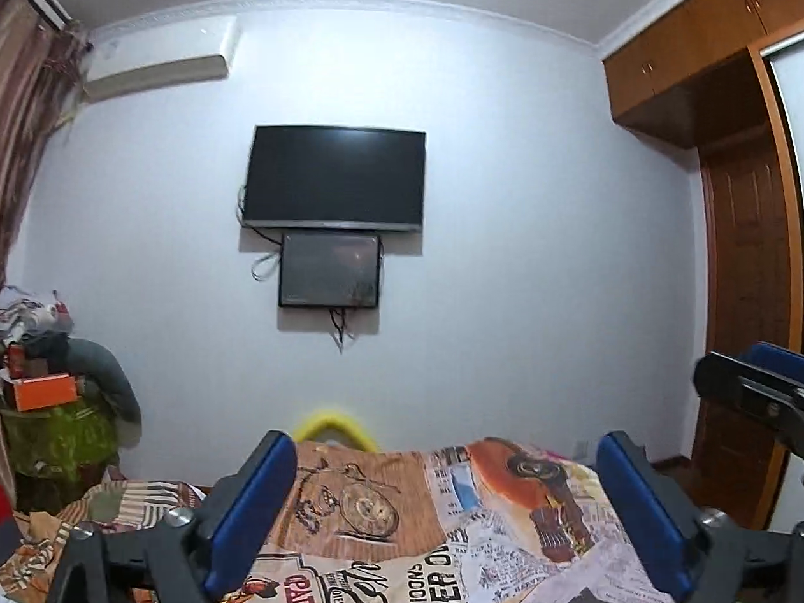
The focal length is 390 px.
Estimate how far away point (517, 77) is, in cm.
169.8
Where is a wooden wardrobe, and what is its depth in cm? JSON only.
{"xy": [739, 77], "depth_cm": 107.1}
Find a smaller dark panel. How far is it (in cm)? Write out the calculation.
Position in the image: (330, 271)
Edge pixels: (329, 307), (330, 232)
Span in pixels = √((330 - 329)² + (307 - 232)²) = 75 px
Real span ≈ 29.4 cm
Distance = focal length × real span / span in pixels = 390 × 29.4 / 75 = 152.9 cm
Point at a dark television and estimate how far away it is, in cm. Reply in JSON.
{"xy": [335, 179], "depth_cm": 144.2}
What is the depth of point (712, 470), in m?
1.806
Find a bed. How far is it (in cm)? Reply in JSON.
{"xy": [383, 529], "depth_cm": 70.1}
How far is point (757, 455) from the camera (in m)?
1.492
